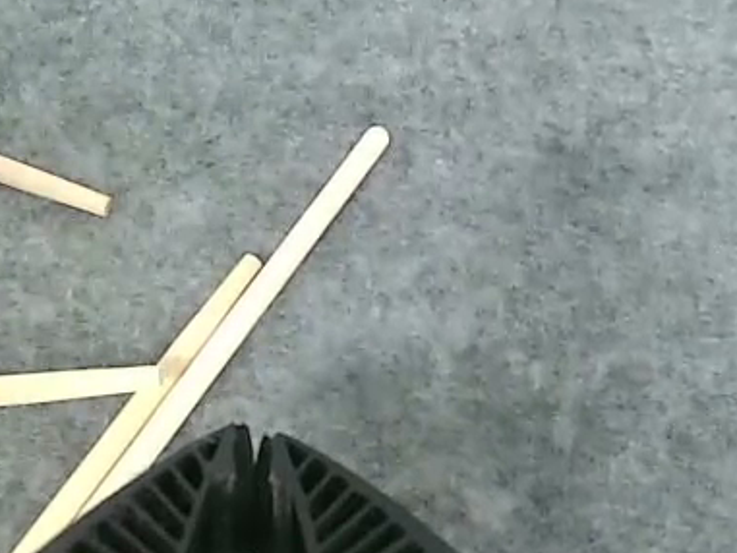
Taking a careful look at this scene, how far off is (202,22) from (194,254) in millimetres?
58

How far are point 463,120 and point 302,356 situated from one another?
6.6 centimetres

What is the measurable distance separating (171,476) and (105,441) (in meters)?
0.056

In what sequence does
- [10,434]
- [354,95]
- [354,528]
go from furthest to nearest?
[354,95]
[10,434]
[354,528]

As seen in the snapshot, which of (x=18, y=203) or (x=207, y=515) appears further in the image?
(x=18, y=203)

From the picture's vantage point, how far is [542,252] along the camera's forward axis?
7.48 inches

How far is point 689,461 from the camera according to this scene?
17.7 cm

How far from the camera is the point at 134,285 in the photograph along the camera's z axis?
7.05 inches

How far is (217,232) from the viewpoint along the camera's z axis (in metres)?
0.185

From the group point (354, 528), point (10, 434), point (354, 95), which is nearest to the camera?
point (354, 528)

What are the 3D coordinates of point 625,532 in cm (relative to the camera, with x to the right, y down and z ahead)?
(4.9, 4.9, 17.0)

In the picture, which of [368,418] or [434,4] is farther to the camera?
[434,4]

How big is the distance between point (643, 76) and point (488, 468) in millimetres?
98

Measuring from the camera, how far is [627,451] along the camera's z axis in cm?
17.6

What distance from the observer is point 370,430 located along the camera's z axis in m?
0.173

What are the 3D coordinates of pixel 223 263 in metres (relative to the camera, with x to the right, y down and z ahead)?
(-0.030, -0.003, 0.183)

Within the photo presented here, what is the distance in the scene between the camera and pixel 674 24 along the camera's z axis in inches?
8.42

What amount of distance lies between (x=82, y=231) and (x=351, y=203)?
5.8cm

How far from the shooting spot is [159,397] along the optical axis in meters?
0.168

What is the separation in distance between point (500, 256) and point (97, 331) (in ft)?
0.280

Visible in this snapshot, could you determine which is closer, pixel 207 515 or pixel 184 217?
pixel 207 515

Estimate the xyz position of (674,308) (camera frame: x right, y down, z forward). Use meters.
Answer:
(0.063, 0.007, 0.188)

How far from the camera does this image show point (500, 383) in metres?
0.179
